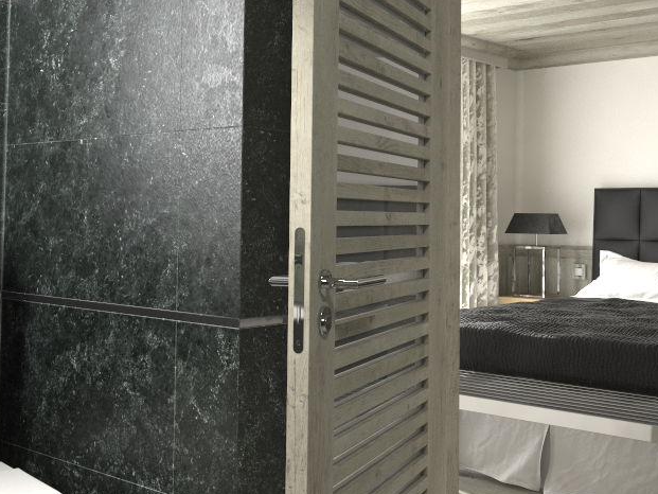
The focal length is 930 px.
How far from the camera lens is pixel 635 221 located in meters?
7.24

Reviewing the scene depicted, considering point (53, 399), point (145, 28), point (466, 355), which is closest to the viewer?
point (145, 28)

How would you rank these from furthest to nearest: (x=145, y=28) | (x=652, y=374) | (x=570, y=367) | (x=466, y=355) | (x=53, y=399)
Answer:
(x=466, y=355) → (x=570, y=367) → (x=652, y=374) → (x=53, y=399) → (x=145, y=28)

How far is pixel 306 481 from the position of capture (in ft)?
6.64

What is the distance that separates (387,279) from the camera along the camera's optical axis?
252 cm

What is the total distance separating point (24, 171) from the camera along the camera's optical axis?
3.49 m

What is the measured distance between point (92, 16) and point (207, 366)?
1.29 metres

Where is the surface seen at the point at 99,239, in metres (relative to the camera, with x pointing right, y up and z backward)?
(-0.76, 0.03, -3.16)

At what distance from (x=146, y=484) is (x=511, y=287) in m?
5.60

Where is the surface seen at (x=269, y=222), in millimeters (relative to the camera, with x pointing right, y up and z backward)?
(-173, 75, -2750)

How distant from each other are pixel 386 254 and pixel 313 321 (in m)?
0.53

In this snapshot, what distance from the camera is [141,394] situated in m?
3.00

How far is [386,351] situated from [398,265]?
0.77 ft

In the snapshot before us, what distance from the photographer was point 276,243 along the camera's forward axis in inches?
109

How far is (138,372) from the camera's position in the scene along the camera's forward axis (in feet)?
9.88

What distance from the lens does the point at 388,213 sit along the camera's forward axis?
2452 millimetres

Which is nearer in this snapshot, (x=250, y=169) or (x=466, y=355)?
(x=250, y=169)

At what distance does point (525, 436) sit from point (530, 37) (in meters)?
3.54

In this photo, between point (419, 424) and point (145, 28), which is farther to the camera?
point (145, 28)

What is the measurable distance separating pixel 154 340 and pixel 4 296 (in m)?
0.93

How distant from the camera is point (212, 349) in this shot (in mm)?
2761

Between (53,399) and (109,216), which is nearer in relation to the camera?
(109,216)

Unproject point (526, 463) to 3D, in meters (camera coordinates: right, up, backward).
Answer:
(0.99, -1.09, -4.69)
